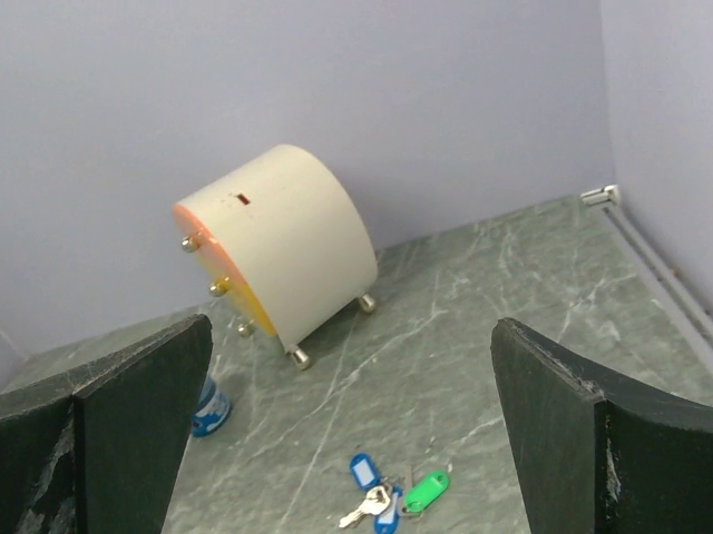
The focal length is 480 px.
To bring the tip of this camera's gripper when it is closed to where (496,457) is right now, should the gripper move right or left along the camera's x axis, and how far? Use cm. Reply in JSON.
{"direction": "right", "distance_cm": 13.6}

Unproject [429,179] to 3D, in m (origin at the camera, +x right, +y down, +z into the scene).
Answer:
(0.115, -0.137, 0.758)

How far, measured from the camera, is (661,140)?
54.1 cm

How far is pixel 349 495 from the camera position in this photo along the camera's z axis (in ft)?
1.595

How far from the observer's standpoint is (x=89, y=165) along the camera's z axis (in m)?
0.773

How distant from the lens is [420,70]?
0.665 m

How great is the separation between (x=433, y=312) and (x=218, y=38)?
0.472 m

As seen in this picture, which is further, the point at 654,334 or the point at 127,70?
the point at 127,70

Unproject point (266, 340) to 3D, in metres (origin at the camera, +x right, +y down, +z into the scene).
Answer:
(-0.137, 0.114, 0.748)

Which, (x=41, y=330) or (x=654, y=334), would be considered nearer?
(x=654, y=334)

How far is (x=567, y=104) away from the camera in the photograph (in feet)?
2.230

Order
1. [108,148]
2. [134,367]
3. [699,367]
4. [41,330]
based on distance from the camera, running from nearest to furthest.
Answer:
1. [134,367]
2. [699,367]
3. [108,148]
4. [41,330]

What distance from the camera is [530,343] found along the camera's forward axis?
11.2cm

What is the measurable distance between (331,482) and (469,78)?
1.795 ft

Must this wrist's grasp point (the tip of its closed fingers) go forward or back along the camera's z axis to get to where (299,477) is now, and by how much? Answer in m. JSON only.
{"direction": "forward", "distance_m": 0.376}

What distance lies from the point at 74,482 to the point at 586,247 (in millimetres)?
672

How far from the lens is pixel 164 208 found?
810 mm

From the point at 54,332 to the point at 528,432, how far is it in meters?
1.096

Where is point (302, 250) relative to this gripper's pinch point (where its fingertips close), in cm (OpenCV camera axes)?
(-6.2, -3.7, 42.4)

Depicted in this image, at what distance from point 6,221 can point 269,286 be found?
589 millimetres

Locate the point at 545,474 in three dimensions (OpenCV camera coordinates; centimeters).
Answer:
(4.1, 4.5, 10.3)

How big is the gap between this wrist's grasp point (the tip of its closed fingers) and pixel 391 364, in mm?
473

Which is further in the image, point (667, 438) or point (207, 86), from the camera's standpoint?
point (207, 86)

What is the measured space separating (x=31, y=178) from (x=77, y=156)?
98mm

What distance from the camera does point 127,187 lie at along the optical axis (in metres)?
0.792

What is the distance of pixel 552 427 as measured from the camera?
99 millimetres

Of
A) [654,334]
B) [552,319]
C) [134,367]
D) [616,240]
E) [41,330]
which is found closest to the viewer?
[134,367]
